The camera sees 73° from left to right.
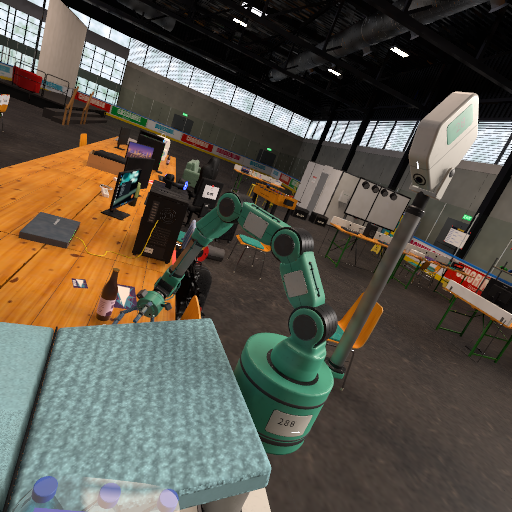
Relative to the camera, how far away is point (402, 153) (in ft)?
66.667

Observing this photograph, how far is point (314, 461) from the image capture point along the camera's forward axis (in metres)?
2.297

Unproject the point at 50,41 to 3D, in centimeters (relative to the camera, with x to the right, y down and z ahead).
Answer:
(-1030.4, -1075.5, 1716.1)

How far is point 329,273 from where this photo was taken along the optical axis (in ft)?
23.549

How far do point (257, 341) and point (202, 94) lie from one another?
115.728ft

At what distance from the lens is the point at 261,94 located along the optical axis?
33683 mm

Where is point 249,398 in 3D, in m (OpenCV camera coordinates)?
(-0.021, 0.470, 1.128)

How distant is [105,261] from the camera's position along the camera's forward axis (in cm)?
216.9

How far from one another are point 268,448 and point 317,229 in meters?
11.756

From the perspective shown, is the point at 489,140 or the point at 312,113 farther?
the point at 312,113

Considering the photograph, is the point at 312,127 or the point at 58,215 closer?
the point at 58,215

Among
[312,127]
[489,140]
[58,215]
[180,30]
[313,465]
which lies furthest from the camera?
[312,127]

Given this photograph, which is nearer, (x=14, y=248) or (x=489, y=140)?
(x=14, y=248)

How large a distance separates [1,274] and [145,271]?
0.787m

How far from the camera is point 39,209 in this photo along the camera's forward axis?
255.0cm

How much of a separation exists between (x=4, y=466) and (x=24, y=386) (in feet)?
0.788

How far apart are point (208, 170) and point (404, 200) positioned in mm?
7026

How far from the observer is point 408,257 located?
13643mm

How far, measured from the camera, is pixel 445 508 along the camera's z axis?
2345 mm

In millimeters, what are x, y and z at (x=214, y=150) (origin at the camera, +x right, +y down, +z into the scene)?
(-3858, -9808, 31819)

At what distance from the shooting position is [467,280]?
11.006 meters

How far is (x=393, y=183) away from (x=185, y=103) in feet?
71.868

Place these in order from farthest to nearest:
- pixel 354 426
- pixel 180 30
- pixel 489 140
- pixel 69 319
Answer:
pixel 180 30 > pixel 489 140 > pixel 354 426 > pixel 69 319
